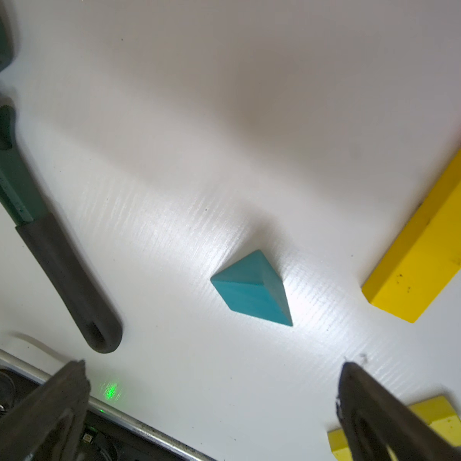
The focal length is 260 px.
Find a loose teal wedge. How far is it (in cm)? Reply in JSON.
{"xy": [251, 289], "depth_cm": 14.1}
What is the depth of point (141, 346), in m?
0.205
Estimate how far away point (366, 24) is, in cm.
12.0
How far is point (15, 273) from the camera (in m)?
0.197
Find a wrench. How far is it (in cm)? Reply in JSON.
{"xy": [4, 159], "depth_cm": 15.2}
